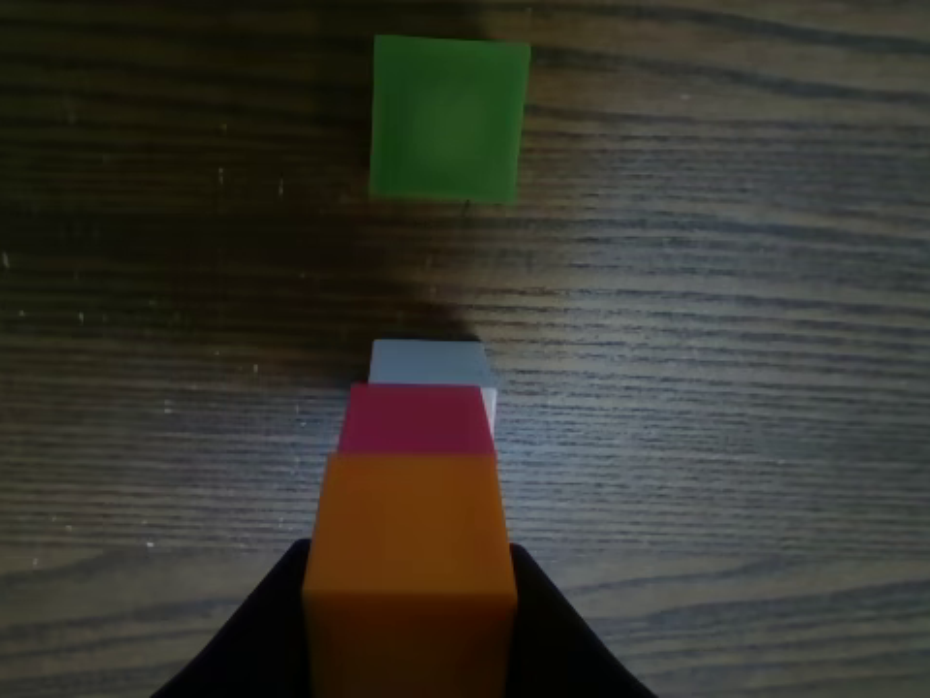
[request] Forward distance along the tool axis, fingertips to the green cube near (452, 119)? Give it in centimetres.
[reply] 4.3 cm
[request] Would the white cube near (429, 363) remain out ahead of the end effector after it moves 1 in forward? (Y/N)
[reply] Y
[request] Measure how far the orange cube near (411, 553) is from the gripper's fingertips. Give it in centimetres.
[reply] 1.7 cm
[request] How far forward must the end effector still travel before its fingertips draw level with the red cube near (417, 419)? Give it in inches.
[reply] 0.8 in
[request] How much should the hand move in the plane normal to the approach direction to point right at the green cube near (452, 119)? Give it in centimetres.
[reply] right 0.6 cm and up 6.2 cm
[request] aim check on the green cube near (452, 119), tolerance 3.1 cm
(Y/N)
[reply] N
